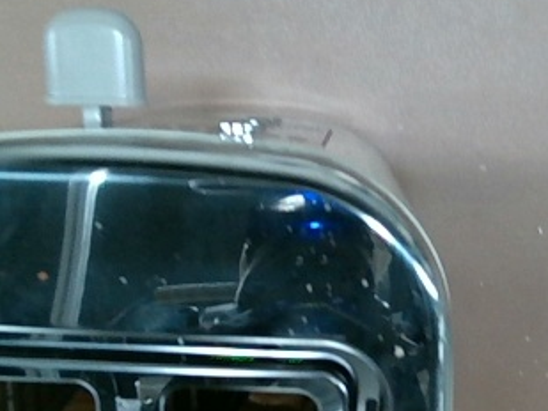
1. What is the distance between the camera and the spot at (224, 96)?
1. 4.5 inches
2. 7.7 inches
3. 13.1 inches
3
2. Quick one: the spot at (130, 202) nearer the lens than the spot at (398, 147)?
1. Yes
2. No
1
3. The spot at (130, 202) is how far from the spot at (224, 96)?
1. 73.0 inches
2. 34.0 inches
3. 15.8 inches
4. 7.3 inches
4
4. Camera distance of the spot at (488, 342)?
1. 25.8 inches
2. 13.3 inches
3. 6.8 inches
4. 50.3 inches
2
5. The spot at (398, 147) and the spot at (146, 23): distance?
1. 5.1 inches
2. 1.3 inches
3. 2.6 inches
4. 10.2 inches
1
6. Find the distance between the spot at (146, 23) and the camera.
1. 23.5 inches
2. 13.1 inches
2
